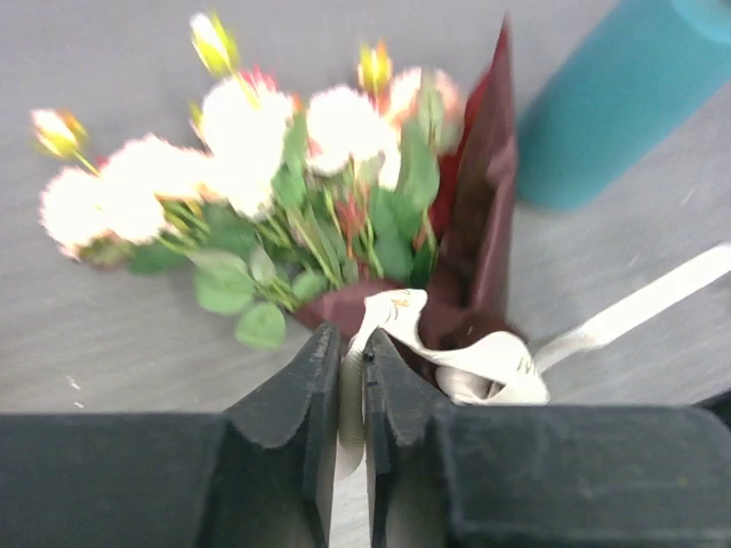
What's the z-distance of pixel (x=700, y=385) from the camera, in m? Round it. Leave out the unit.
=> 0.43
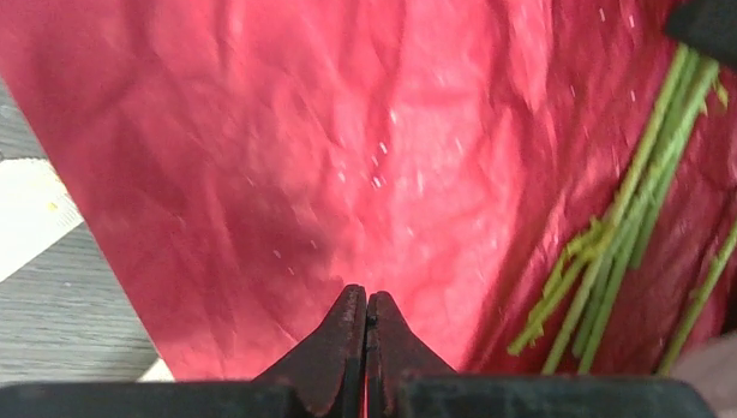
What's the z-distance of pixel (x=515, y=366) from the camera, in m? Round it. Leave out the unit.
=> 0.21
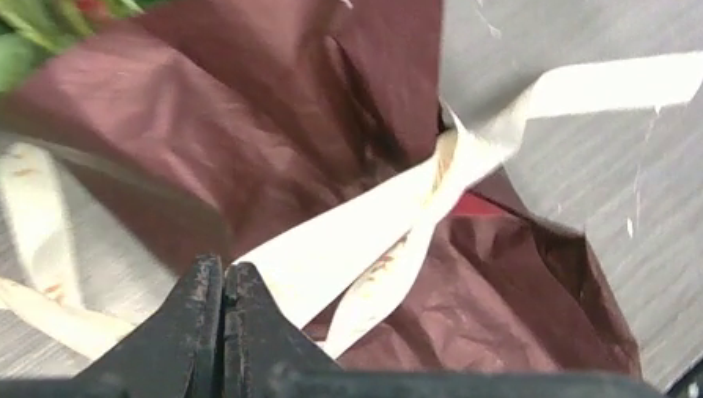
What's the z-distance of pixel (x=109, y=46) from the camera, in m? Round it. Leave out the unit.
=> 0.21
